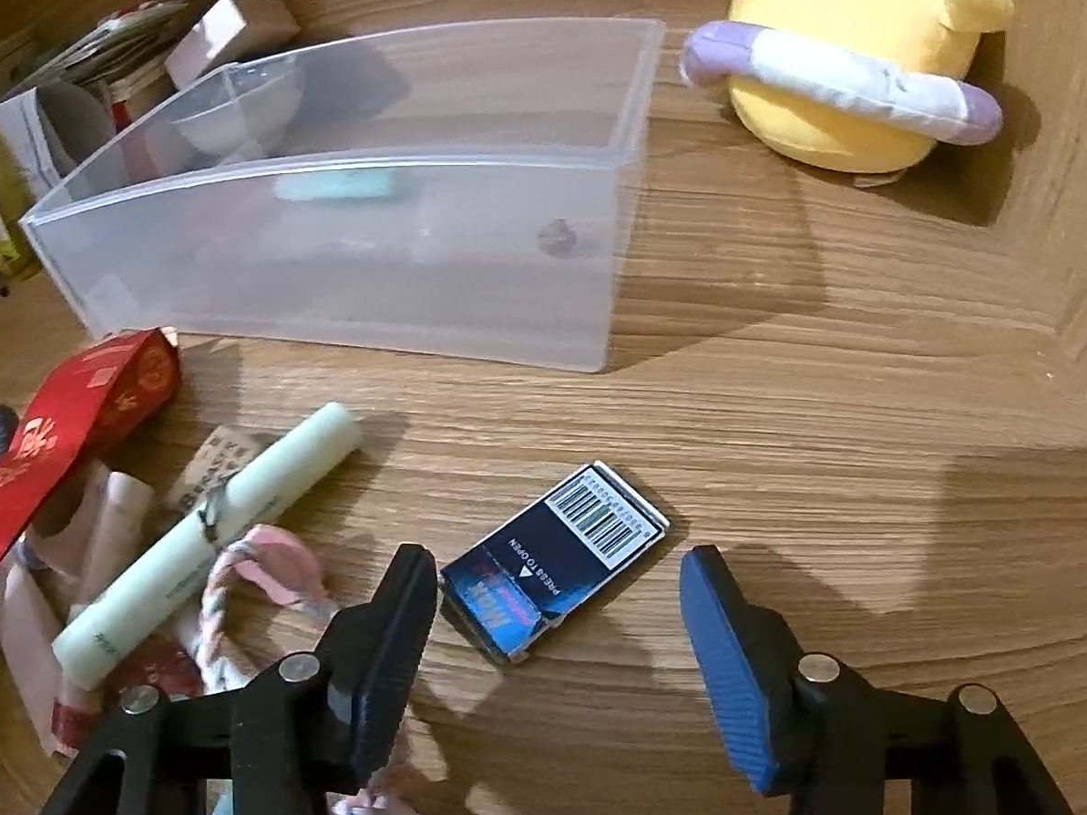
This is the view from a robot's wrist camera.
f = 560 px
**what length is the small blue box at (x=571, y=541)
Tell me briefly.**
Along its longest axis, the small blue box at (x=571, y=541) measures 2.0 in.

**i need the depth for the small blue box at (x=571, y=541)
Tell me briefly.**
The camera sees the small blue box at (x=571, y=541) at a depth of 5.0 in.

